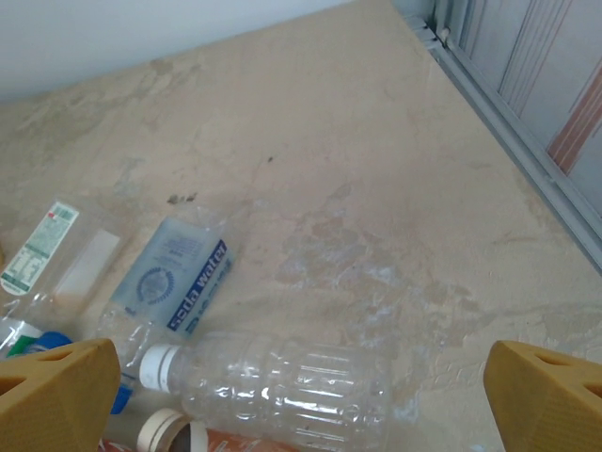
<question>Please find the distance between the white-capped bottle seen at (302, 395) and the gripper's fingertips.</question>
<answer>About 133 mm.</answer>
